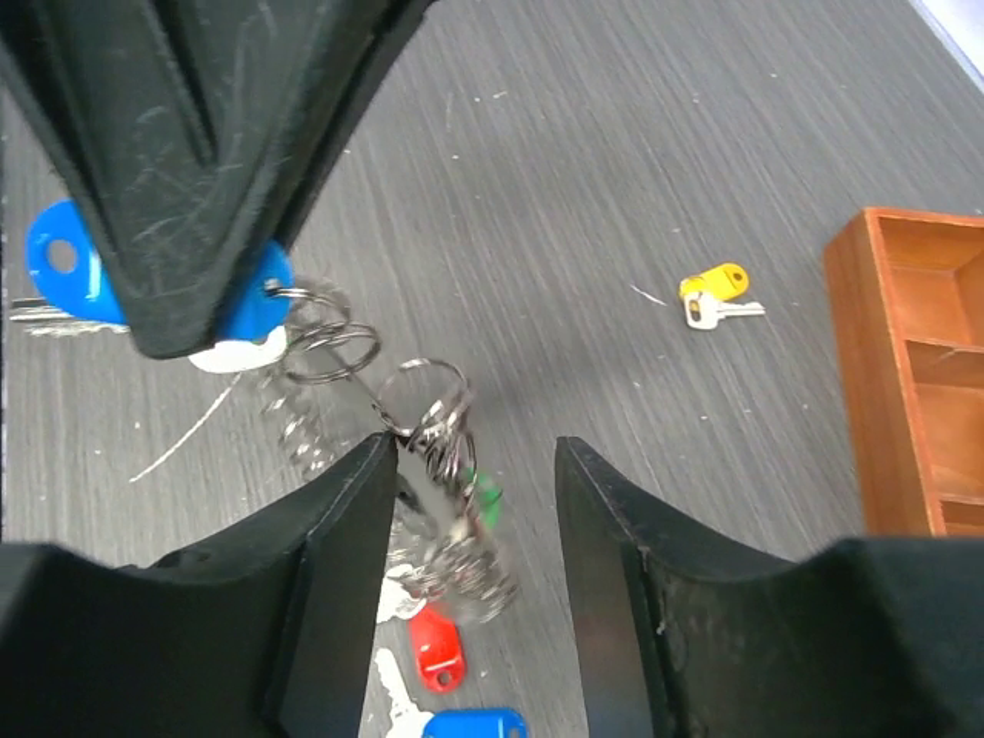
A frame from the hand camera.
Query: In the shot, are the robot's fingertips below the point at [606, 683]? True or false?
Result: false
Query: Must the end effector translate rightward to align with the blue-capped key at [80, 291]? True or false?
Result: false
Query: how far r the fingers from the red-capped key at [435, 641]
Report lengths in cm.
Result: 18.1 cm
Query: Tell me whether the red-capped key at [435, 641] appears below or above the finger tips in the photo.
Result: below
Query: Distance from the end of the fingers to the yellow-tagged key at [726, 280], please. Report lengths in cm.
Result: 29.0 cm
